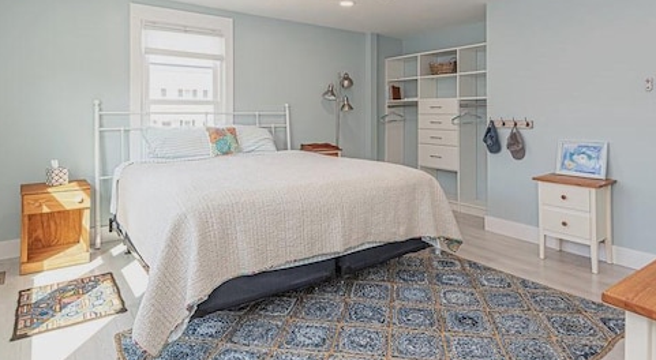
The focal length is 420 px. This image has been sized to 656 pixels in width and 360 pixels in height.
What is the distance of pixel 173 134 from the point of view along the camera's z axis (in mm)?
3795

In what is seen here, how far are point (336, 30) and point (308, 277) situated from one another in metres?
3.77

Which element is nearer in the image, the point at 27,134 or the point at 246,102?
the point at 27,134

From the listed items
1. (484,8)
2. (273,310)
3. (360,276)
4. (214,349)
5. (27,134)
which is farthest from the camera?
(484,8)

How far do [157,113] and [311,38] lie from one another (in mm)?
2043

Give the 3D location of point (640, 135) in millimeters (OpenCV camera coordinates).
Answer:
(2382, -337, 3069)

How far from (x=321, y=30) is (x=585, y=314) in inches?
163

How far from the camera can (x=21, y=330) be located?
2.36 meters

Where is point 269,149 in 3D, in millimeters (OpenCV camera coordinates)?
(-573, -310, 4218)

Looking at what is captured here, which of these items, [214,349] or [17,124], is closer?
[214,349]

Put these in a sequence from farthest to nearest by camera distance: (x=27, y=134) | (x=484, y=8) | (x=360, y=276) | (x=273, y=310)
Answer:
1. (x=484, y=8)
2. (x=27, y=134)
3. (x=360, y=276)
4. (x=273, y=310)

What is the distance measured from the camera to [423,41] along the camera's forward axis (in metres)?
5.66

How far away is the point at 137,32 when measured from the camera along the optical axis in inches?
155

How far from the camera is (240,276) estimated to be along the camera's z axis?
2.16 metres

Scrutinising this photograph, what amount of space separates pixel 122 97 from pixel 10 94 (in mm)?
797

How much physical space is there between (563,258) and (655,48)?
5.69 feet

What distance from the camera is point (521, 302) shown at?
2.53 meters

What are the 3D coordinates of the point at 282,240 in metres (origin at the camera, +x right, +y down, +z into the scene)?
(-0.23, 0.32, 2.26)

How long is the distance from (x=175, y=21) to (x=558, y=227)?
392 centimetres

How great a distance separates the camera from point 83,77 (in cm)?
376

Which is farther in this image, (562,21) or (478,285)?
(562,21)

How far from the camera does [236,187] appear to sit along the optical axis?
2.32 meters

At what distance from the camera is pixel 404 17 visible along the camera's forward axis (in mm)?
4653
